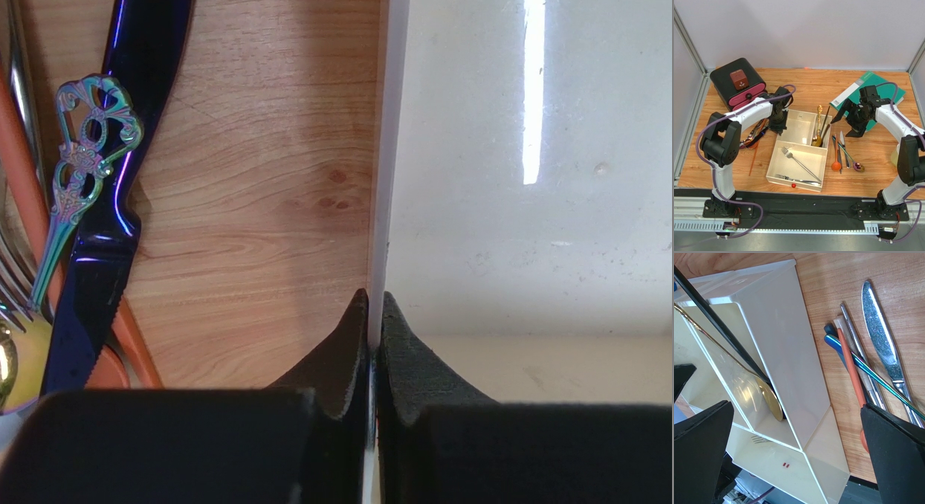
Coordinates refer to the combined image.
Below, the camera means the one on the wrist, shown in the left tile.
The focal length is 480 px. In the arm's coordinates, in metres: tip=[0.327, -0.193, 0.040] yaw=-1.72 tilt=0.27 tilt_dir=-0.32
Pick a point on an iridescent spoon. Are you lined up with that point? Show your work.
Iridescent spoon: pixel (73, 181)
Going straight down, the gripper lands at: (371, 241)
Offset right in the image: about -0.083 m
Offset up in the image: about 0.039 m
Image right, in the arm's axes = (cos(yaw), sin(yaw)) = (cos(-1.72), sin(-1.72)) = (-0.149, -0.989)
Image up, in the arm's axes = (-sin(yaw), cos(yaw)) = (0.989, -0.149)
Move = offset right * image right + offset up * image up = -0.083 * (-0.149, -0.989) + 0.039 * (0.989, -0.149) = (0.051, 0.076) m
New position = tip + move = (0.327, -0.193) + (0.051, 0.076) = (0.378, -0.117) m
Distance to move = sqrt(0.051^2 + 0.076^2) = 0.092 m
Lined up (within 0.02 m)? 0.092 >= 0.02, so no
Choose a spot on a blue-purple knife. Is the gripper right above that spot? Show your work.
Blue-purple knife: pixel (123, 181)
Going straight down, the gripper lands at: (371, 241)
Offset right in the image: about -0.073 m
Offset up in the image: about 0.035 m
Image right, in the arm's axes = (cos(yaw), sin(yaw)) = (cos(-1.72), sin(-1.72)) = (-0.149, -0.989)
Image up, in the arm's axes = (-sin(yaw), cos(yaw)) = (0.989, -0.149)
Move = offset right * image right + offset up * image up = -0.073 * (-0.149, -0.989) + 0.035 * (0.989, -0.149) = (0.045, 0.067) m
New position = tip + move = (0.327, -0.193) + (0.045, 0.067) = (0.372, -0.126) m
Distance to move = sqrt(0.045^2 + 0.067^2) = 0.081 m
Lined up (within 0.02 m)? 0.081 >= 0.02, so no
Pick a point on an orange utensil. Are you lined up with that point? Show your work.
Orange utensil: pixel (6, 137)
Going straight down, the gripper lands at: (371, 241)
Offset right in the image: about -0.098 m
Offset up in the image: about 0.051 m
Image right, in the arm's axes = (cos(yaw), sin(yaw)) = (cos(-1.72), sin(-1.72)) = (-0.149, -0.989)
Image up, in the arm's axes = (-sin(yaw), cos(yaw)) = (0.989, -0.149)
Move = offset right * image right + offset up * image up = -0.098 * (-0.149, -0.989) + 0.051 * (0.989, -0.149) = (0.065, 0.089) m
New position = tip + move = (0.327, -0.193) + (0.065, 0.089) = (0.392, -0.104) m
Distance to move = sqrt(0.065^2 + 0.089^2) = 0.110 m
Lined up (within 0.02 m)? 0.110 >= 0.02, so no
